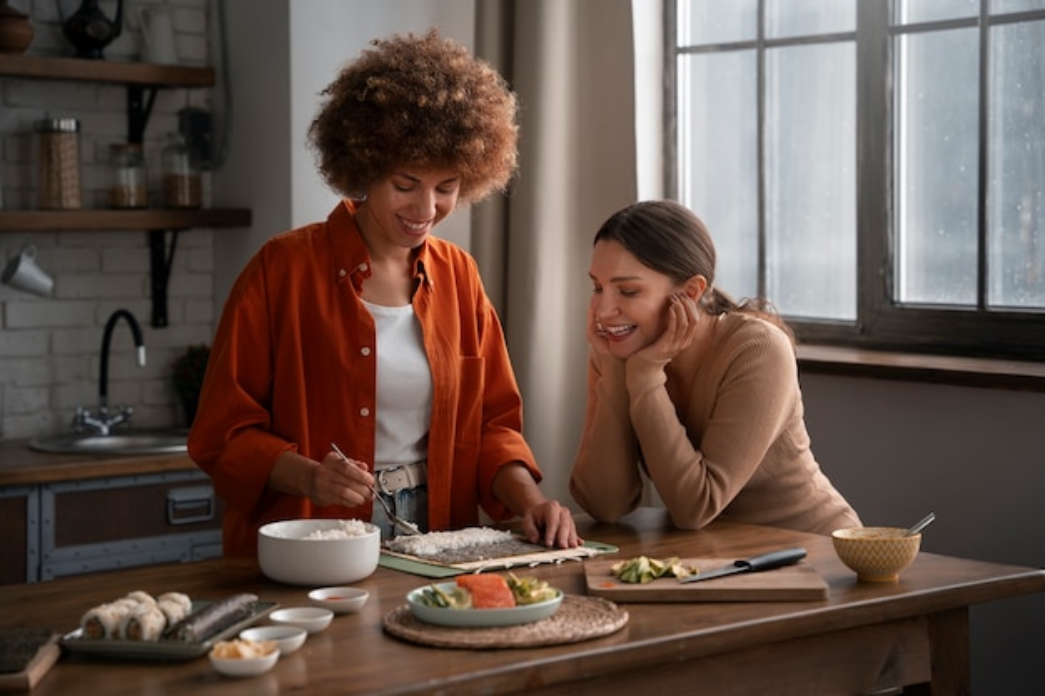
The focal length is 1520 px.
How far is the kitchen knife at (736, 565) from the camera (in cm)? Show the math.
Edges: (680, 581), (806, 553)
True size across the line of sight ≈ 18.4 cm
Size in pixels = √((806 − 680)² + (581 − 553)²) = 129 px
Distance from the camera = focal length × true size ÷ size in pixels = 1520 × 18.4 ÷ 129 = 216.8 cm
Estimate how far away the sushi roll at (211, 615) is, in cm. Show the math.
Edges: (174, 639), (255, 594)
True size across the line of sight ≈ 11.1 cm
Size in pixels = √((255 − 174)² + (639 − 594)²) = 93 px
Distance from the camera = focal length × true size ÷ size in pixels = 1520 × 11.1 ÷ 93 = 181.4 cm
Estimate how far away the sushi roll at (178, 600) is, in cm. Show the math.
Edges: (157, 597), (193, 604)
True size across the line of sight ≈ 4.5 cm
Size in pixels = √((193 − 157)² + (604 − 597)²) = 37 px
Distance from the camera = focal length × true size ÷ size in pixels = 1520 × 4.5 ÷ 37 = 184.9 cm
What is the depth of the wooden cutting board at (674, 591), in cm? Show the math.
Edges: (585, 580), (824, 580)
True size across the line of sight ≈ 32.1 cm
Size in pixels = 824 − 585 = 239 px
Distance from the camera = focal length × true size ÷ size in pixels = 1520 × 32.1 ÷ 239 = 204.2 cm
